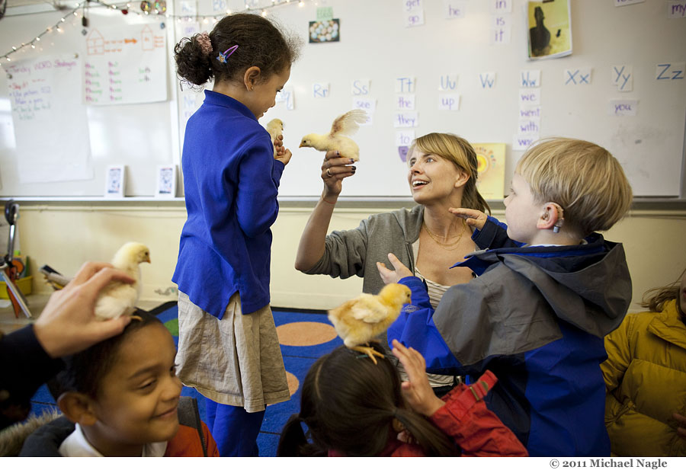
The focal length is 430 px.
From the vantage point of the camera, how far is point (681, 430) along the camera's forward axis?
1119 millimetres

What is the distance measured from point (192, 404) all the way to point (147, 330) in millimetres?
324

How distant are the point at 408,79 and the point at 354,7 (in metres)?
0.60

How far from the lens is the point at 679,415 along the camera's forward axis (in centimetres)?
113

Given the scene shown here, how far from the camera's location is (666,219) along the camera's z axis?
8.80 ft

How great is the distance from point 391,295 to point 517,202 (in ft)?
1.30

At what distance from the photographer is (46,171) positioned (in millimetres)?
3645

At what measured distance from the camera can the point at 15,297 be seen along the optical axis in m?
3.05

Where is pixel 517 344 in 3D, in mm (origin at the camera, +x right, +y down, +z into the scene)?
(338, 213, 844)

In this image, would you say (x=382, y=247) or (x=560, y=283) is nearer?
(x=560, y=283)

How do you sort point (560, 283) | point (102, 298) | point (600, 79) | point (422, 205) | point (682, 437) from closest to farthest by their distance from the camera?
point (102, 298), point (560, 283), point (682, 437), point (422, 205), point (600, 79)

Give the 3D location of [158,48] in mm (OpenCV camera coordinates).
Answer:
(-1365, -1385, 3225)

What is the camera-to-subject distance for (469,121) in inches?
111

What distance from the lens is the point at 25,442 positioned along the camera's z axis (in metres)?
0.65

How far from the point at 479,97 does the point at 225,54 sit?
205 centimetres

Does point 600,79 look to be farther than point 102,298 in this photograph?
Yes

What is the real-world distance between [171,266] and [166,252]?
0.40 ft

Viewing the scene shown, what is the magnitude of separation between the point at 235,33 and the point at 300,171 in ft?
6.55

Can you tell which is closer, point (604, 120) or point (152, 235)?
point (604, 120)

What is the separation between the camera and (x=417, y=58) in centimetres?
284

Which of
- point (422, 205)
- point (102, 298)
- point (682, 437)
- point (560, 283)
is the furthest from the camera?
point (422, 205)

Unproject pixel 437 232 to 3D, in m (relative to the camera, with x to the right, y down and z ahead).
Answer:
(0.32, -0.01, 1.48)

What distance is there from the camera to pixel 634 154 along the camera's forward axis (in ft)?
8.71
